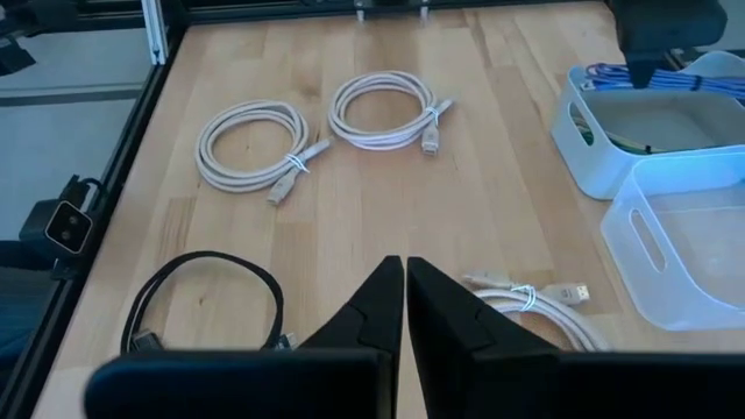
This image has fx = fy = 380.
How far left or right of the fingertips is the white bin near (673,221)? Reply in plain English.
Centering the tool tip on the white bin near (673,221) calls for a sideways translation of 12.0 in right.
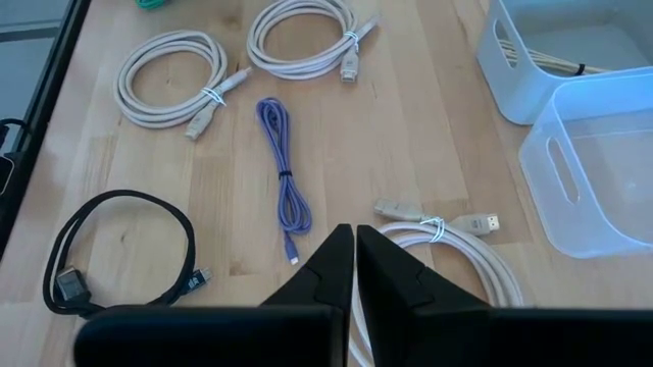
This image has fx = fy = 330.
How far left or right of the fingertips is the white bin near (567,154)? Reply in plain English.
Centering the tool tip on the white bin near (567,154) calls for a sideways translation of 7.2 in right.
